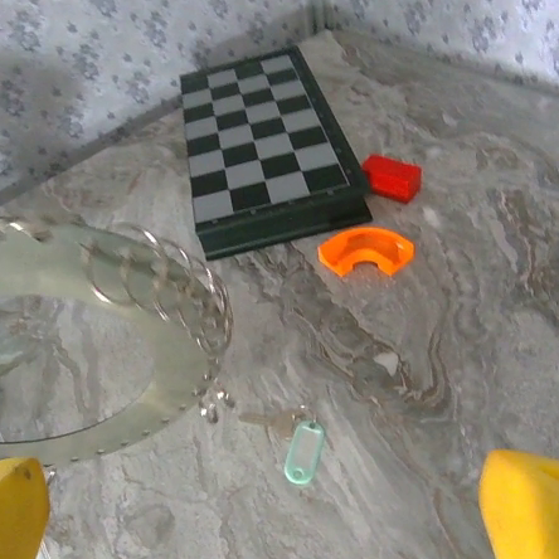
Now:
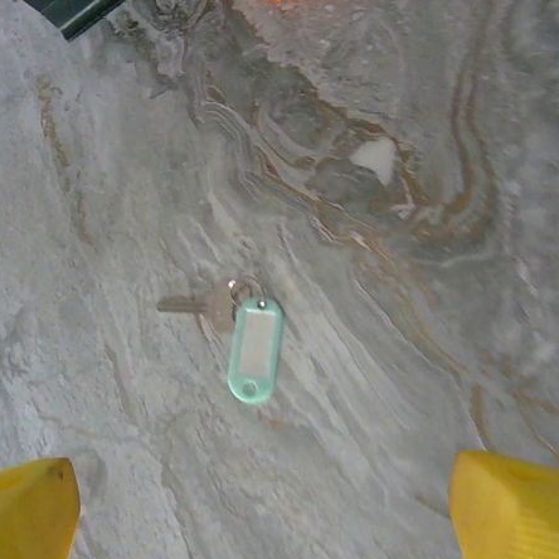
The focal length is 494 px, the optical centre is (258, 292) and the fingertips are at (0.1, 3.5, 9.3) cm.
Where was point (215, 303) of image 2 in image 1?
[281, 421]
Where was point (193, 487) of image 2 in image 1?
[243, 539]
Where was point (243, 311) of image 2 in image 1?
[300, 427]
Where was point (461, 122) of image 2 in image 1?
[433, 354]
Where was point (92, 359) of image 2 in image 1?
[181, 444]
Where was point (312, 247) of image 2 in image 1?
[347, 399]
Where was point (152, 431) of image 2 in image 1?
[219, 497]
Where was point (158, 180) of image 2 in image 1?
[252, 346]
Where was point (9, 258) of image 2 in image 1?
[129, 371]
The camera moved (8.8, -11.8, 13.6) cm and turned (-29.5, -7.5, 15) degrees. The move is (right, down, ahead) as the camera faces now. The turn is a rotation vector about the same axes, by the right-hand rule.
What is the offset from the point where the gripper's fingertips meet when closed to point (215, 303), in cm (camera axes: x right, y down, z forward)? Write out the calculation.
Match in image 1: (281, 421)
Lens distortion: small
Without the rotation = (281, 421) rotated by (29.5, 7.5, -15) degrees = (347, 144)
Parallax in y = 144 - 303 = -159 px
Pixels from centre = 144 - 292 = -148 px
Depth = (focal length * move down - pixels from centre * move ahead) / parallax = (494 * (-11.8) - (-148) * 13.6) / (-159) = (-5829.2 - (-2012.8)) / (-159) = -3816.4 / (-159) = 24.0 cm
Right of the camera = (x - centre x) * depth / focal length = (215 - 258) * 24.0 / 494 = -2.1 cm
Down from the camera = (y - centre y) * depth / focal length = (303 - 292) * 24.0 / 494 = 0.5 cm
Offset = (right, down, depth) - fingertips = (-2.1, 0.5, 24.0) - (0.1, 3.5, 9.3) = (-2.2, -3.0, 14.7) cm
Would closing now pinch that exact spot? no
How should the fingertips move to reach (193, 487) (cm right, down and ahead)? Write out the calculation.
Match in image 1: (243, 539)
Lens distortion: small
Without the rotation = (243, 539) rotated by (29.5, 7.5, -15) degrees = (333, 258)
Parallax in y = 258 - 487 = -229 px
Pixels from centre = 258 - 292 = -34 px
Depth = (focal length * move down - pixels from centre * move ahead) / parallax = (494 * (-11.8) - (-34) * 13.6) / (-229) = (-5829.2 - (-462.4)) / (-229) = -5366.8 / (-229) = 23.4 cm
Right of the camera = (x - centre x) * depth / focal length = (193 - 258) * 23.4 / 494 = -3.1 cm
Down from the camera = (y - centre y) * depth / focal length = (487 - 292) * 23.4 / 494 = 9.2 cm
Offset = (right, down, depth) - fingertips = (-3.1, 9.2, 23.4) - (0.1, 3.5, 9.3) = (-3.2, 5.7, 14.1) cm
Would closing now pinch that exact spot? no
